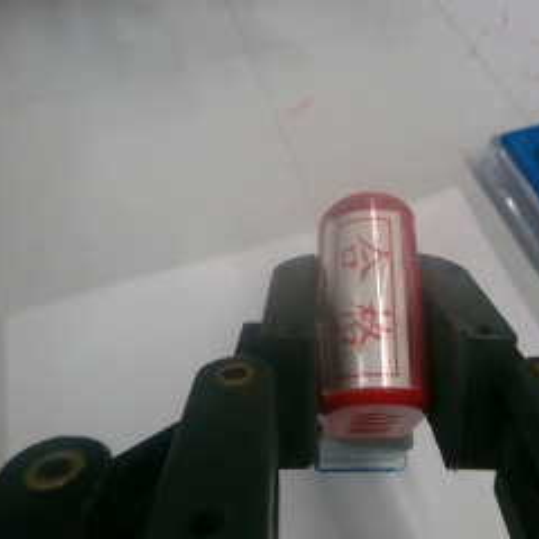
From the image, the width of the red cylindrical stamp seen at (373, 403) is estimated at 1.7 cm.
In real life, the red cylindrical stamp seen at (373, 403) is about 4.3 cm long.
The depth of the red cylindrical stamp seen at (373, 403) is 7.4 cm.
